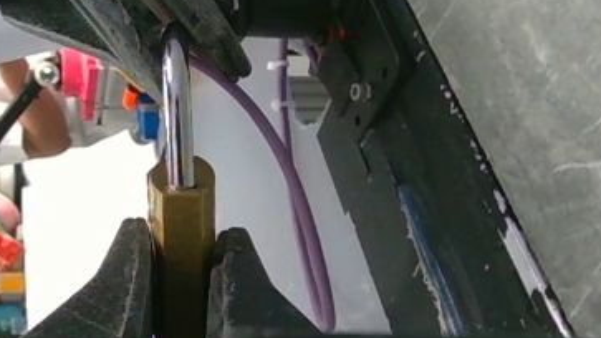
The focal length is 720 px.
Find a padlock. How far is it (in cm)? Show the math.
Location: (182, 174)
Edge pixels: (149, 197), (214, 197)
Apparent size = 214 − 149 = 65 px
True size ≈ 1.1 cm
Distance from the camera = focal length × true size / apparent size = 720 × 1.1 / 65 = 12.2 cm
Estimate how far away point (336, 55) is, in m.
0.442
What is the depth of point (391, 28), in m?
0.391
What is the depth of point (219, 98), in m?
0.724
